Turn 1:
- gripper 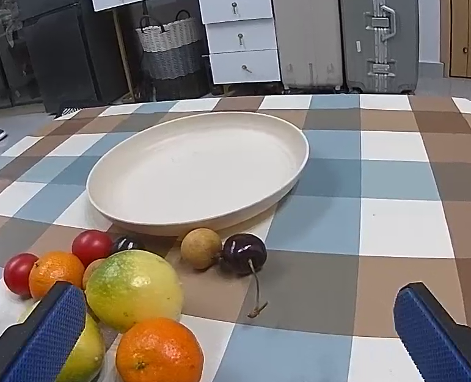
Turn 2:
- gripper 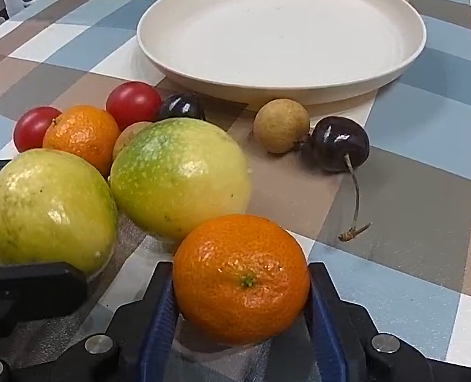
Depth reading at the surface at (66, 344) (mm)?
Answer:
The camera is 128 millimeters from the surface at (66, 344).
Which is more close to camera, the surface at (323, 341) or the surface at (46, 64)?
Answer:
The surface at (323, 341) is in front.
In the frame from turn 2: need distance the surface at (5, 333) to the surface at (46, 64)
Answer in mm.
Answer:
Around 258 millimeters, point to point.
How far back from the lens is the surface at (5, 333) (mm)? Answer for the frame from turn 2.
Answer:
Estimated at 82 millimeters.
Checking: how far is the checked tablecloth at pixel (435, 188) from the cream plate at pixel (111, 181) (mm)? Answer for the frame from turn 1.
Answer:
About 289 millimeters apart.
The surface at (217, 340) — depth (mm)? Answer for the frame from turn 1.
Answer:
It's about 193 millimeters away.
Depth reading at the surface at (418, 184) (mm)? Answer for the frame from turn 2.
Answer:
Maybe 163 millimeters.
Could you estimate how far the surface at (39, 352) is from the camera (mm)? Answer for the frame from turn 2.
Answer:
125 millimeters, roughly.
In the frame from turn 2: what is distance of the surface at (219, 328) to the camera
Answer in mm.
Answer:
It's 100 millimeters away.
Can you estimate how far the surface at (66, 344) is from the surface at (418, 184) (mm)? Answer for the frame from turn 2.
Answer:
Around 169 millimeters.
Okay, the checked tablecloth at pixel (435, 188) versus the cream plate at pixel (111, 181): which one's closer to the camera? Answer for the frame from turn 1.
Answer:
It looks like the checked tablecloth is nearer.
